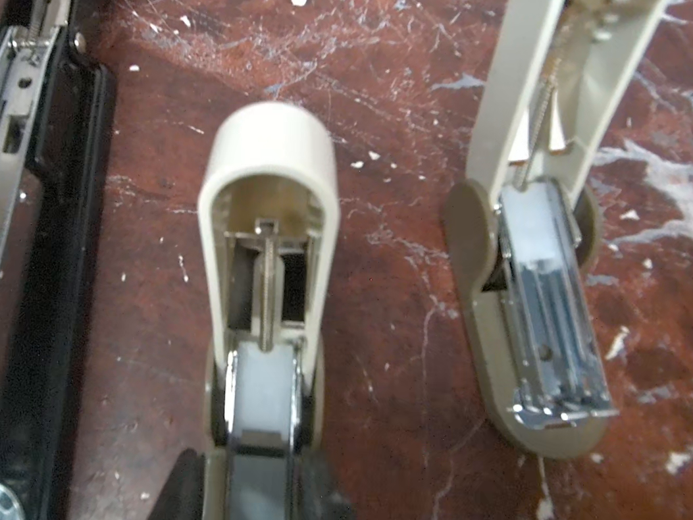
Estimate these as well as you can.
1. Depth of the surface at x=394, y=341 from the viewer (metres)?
about 0.134 m
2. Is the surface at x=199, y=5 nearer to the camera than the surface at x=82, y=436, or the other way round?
the surface at x=82, y=436
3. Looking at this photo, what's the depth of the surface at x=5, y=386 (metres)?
about 0.103 m
